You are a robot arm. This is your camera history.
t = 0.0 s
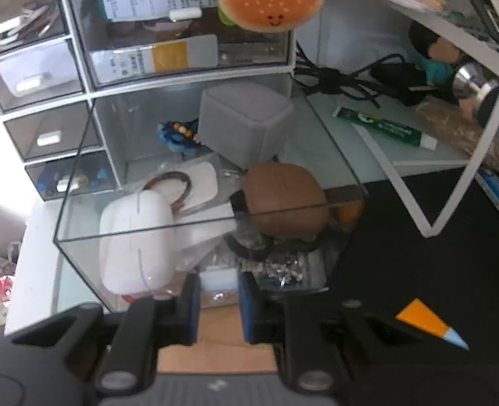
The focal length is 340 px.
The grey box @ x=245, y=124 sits 0.205 m from the camera.
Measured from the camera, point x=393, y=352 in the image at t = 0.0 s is 0.067 m away.
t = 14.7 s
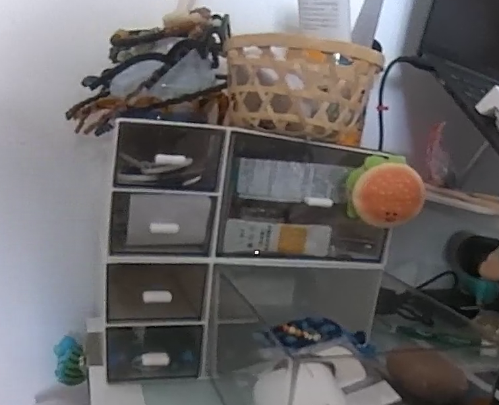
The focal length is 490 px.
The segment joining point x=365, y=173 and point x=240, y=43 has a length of 0.130 m.
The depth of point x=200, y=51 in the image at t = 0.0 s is 0.207 m.
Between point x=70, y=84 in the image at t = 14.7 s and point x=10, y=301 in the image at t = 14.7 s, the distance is 0.217 m.
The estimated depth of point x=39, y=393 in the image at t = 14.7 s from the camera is 0.463 m.
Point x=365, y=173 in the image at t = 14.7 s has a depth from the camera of 0.348 m.
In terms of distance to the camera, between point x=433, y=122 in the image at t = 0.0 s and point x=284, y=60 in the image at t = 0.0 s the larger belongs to point x=433, y=122 in the image at t = 0.0 s.
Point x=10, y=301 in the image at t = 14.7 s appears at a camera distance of 0.448 m.
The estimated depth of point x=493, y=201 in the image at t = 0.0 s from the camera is 0.261 m.
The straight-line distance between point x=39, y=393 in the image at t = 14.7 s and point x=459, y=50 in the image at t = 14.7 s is 0.582 m.
